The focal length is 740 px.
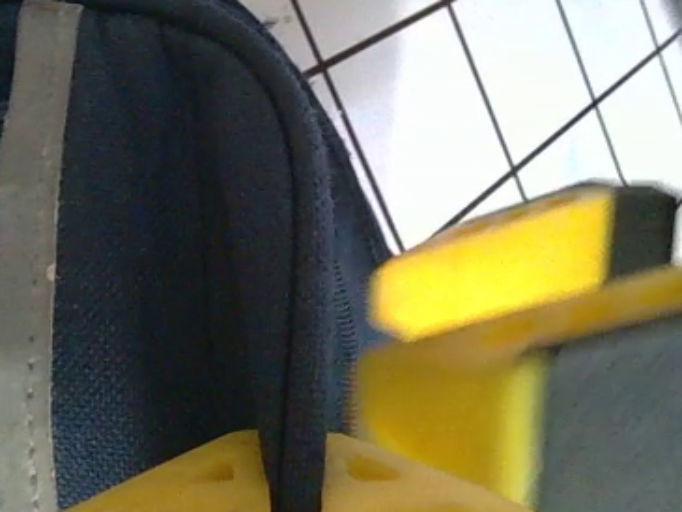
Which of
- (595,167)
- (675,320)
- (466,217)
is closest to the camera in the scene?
(675,320)

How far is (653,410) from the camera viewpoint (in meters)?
0.108

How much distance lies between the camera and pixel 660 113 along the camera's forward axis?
537mm

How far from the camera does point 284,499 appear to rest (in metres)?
0.074

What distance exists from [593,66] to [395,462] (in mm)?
450

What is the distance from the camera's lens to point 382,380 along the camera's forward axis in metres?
0.133

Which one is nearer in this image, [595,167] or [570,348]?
[570,348]

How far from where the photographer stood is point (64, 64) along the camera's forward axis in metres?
0.165

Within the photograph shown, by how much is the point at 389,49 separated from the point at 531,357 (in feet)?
0.908

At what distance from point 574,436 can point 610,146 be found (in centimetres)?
41.7

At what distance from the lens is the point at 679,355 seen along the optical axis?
106 millimetres

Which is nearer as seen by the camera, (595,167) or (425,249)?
(425,249)

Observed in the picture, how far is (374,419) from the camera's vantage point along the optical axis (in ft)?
0.443

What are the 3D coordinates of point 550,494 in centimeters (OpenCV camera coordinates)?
(3.0, 3.4, 11.2)

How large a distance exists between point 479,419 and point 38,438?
10.4 centimetres

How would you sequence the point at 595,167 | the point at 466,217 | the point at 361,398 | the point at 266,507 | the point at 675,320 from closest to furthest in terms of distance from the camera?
the point at 266,507 → the point at 675,320 → the point at 361,398 → the point at 466,217 → the point at 595,167

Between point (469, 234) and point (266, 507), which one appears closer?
point (266, 507)

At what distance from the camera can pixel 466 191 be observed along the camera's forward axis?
15.52 inches

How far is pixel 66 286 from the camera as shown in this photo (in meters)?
0.169

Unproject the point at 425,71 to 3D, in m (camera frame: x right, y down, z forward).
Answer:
(0.042, -0.094, 0.377)

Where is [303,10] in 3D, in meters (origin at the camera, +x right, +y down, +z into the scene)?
(-0.017, -0.110, 0.326)

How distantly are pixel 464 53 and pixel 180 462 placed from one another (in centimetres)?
35.2
